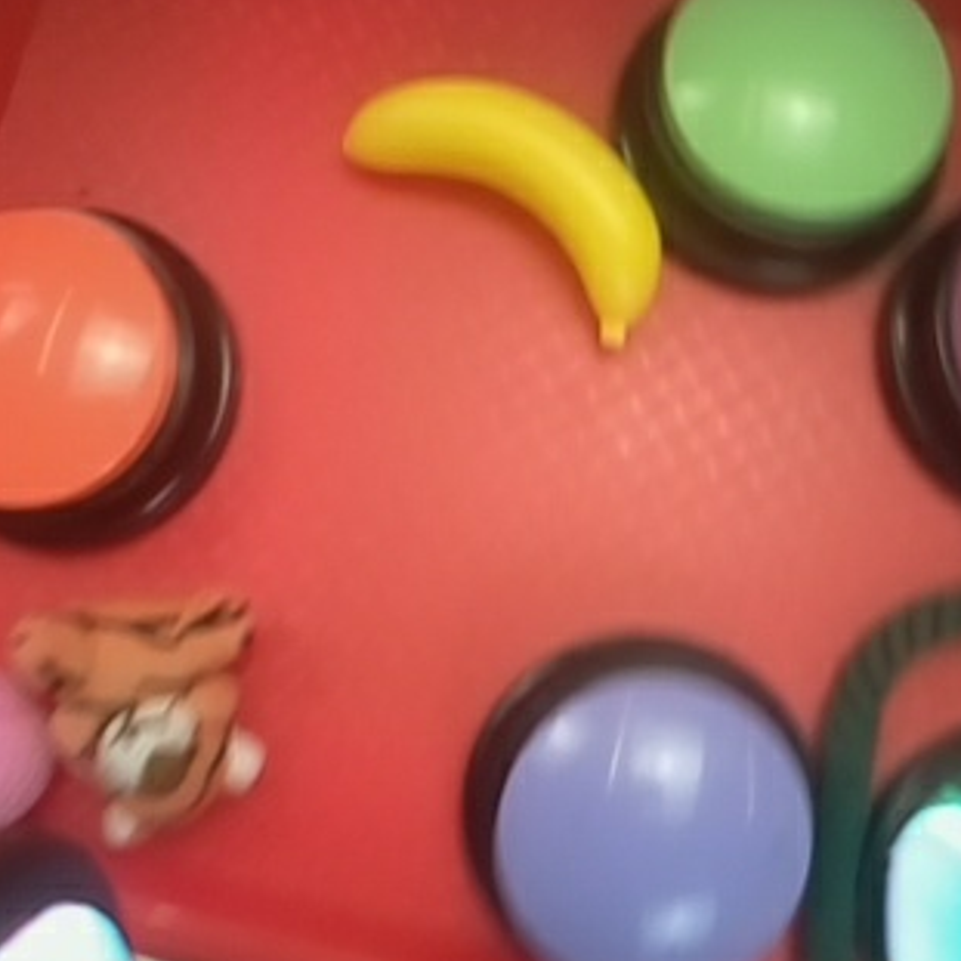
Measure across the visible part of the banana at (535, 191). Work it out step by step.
True size ~ 8.1 cm
Endpoints: (395, 88), (656, 280)
Apparent size = sqrt((656 - 395)**2 + (280 - 88)**2) = 324 px
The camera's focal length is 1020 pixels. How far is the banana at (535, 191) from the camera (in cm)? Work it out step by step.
Depth = focal length * true size / apparent size = 1020 * 8.1 / 324 = 25.5 cm
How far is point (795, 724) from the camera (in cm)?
25.4
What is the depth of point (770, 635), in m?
0.257
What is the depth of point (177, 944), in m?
0.243
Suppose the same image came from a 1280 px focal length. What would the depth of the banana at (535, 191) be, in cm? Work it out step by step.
Depth = focal length * true size / apparent size = 1280 * 8.1 / 324 = 32.0 cm
